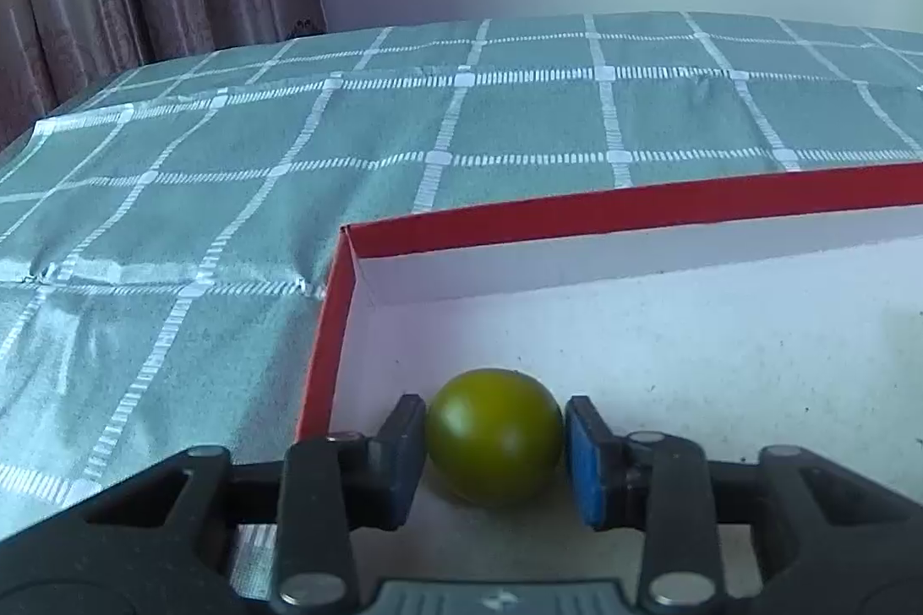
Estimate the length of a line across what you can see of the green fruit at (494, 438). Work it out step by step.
Real size ≈ 3.3 cm
Edge pixels: (494, 368), (494, 506)
Size in pixels = 506 - 368 = 138 px
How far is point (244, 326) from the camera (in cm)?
22.2
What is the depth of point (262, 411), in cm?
18.8
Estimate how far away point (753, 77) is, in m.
0.389
